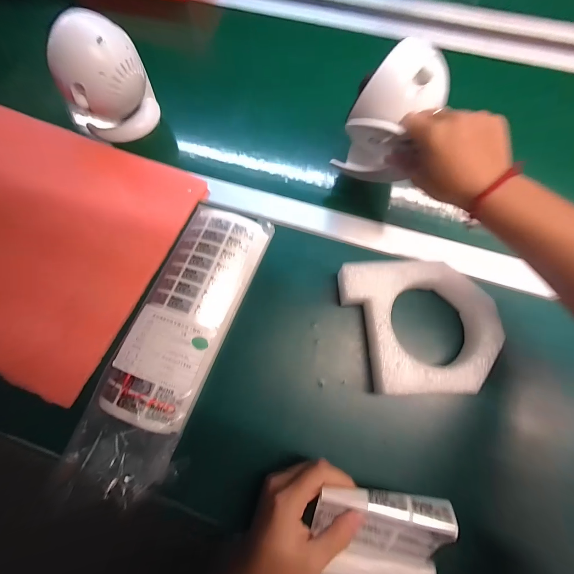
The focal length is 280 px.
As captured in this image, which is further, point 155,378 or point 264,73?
point 264,73

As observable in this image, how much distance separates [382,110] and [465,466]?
18.08 inches

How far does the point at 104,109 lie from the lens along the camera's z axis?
39.3 centimetres

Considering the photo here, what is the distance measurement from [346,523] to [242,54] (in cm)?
80.6

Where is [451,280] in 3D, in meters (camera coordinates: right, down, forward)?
(0.193, -0.007, 0.332)

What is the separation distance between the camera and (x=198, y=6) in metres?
0.562

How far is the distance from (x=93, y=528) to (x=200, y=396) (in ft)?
1.092

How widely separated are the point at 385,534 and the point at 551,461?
9.06 inches

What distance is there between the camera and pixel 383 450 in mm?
429

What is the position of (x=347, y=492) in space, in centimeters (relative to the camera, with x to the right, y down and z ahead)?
(5.0, 16.8, 23.3)

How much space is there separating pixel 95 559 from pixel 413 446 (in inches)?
20.65

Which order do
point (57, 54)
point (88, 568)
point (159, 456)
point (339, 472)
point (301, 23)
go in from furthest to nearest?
point (301, 23)
point (88, 568)
point (57, 54)
point (159, 456)
point (339, 472)

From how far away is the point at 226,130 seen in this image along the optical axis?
64.5 cm

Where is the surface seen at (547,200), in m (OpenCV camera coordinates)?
(0.219, -0.073, 0.238)

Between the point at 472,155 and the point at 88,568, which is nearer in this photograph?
the point at 472,155

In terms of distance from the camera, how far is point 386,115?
0.309m

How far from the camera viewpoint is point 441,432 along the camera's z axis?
1.342 ft

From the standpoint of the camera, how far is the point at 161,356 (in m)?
0.307

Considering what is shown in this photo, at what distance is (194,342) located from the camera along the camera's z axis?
1.039 ft

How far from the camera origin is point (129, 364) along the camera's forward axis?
1.006 ft

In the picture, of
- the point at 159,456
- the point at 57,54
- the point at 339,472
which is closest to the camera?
the point at 339,472

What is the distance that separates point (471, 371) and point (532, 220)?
155 millimetres

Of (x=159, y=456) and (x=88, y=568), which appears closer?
(x=159, y=456)
